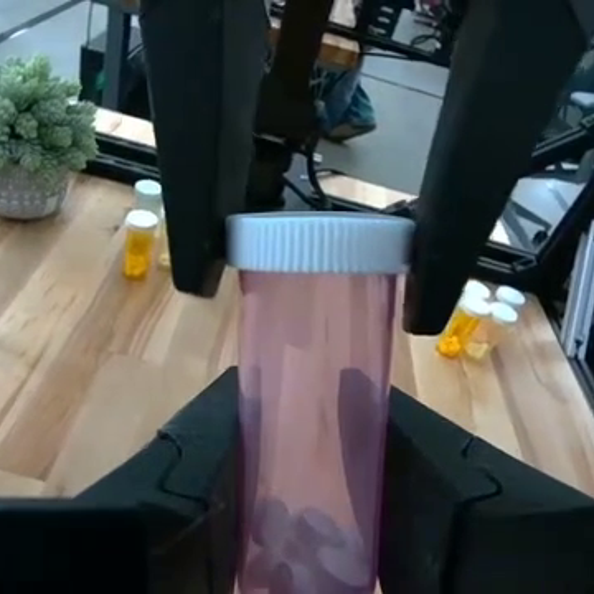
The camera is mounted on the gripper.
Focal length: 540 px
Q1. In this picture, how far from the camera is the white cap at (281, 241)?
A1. Roughly 7.1 cm from the viewpoint.

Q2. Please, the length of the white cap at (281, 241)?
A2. I make the white cap at (281, 241) about 2.6 cm.

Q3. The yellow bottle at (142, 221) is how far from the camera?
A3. Around 46.7 cm.

